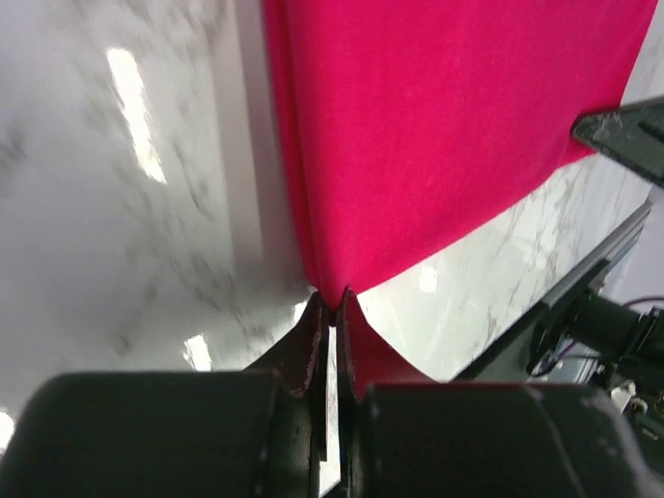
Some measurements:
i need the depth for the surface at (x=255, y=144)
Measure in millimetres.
That's 112 mm.

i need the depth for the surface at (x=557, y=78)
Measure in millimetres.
That's 210 mm.

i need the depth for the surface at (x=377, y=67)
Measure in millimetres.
That's 125 mm.

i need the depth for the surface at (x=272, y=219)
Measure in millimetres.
That's 126 mm.

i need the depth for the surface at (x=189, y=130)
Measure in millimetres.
That's 98 mm.

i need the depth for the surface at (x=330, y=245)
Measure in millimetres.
That's 141 mm.

